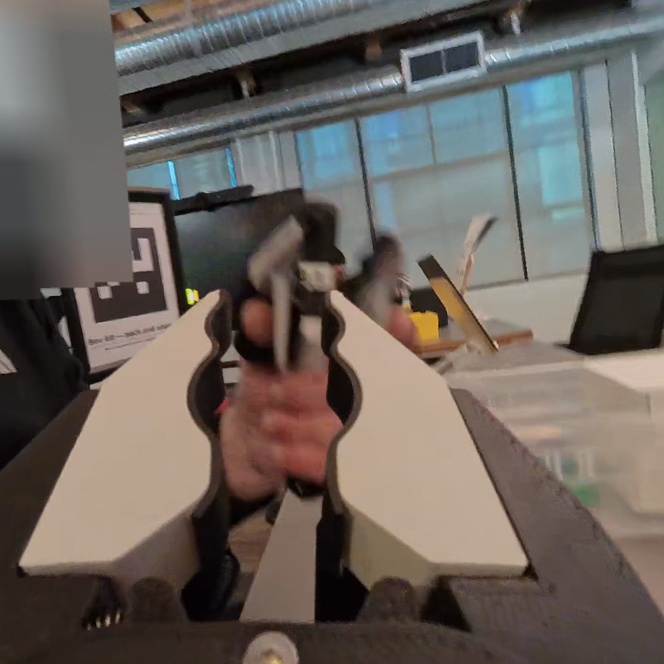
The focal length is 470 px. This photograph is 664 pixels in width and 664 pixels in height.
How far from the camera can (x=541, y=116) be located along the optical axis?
519.6 centimetres

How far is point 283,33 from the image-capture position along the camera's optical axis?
3283mm

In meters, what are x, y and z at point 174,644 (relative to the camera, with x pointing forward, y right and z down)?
(0.048, -0.018, 0.034)

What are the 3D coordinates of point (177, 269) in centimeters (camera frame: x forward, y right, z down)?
(86.2, -30.4, -11.9)

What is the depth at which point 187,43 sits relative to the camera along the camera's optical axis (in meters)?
3.140

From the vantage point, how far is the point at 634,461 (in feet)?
1.277

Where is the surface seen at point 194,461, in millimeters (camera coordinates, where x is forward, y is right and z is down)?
(74, -24, 21)

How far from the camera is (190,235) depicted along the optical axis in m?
4.114

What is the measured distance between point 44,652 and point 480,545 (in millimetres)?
56

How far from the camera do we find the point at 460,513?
7.2 centimetres

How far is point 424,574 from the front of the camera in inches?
2.53

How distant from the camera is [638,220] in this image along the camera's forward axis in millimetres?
4877

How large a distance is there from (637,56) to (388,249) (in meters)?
5.761

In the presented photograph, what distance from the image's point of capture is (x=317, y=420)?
261 mm
